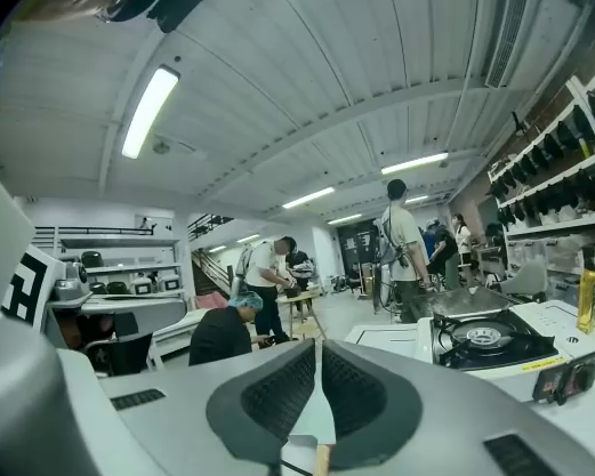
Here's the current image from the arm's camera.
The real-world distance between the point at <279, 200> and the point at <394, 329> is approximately 453cm.
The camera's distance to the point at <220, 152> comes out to 254cm.
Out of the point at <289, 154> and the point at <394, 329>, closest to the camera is the point at <394, 329>.
